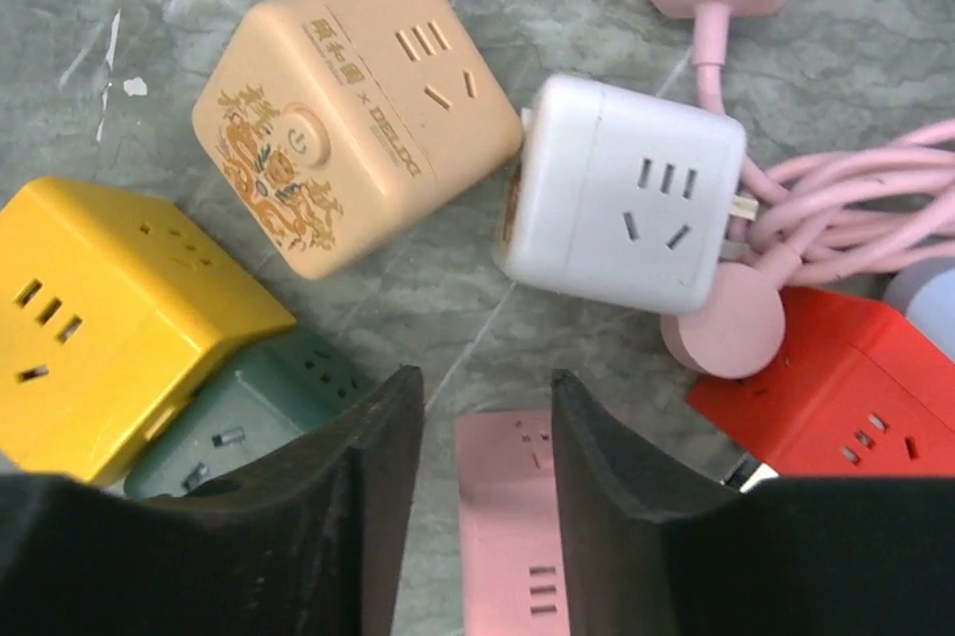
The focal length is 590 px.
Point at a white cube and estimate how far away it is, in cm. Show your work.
Position in the image: (621, 192)
Edge pixels: (519, 173), (726, 223)
Span in pixels = sqrt((726 - 519)**2 + (223 - 173)**2) = 213 px
True span ~ 5.8 cm
Distance = focal length * true span / span in pixels = 590 * 5.8 / 213 = 16.1 cm
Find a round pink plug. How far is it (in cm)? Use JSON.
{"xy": [722, 331], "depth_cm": 18.4}
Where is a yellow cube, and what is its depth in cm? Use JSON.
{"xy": [70, 323], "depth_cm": 14.1}
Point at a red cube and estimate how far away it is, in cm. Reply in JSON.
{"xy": [846, 384], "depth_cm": 16.9}
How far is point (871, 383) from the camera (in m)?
0.170
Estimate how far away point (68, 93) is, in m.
0.188
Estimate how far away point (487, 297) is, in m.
0.214
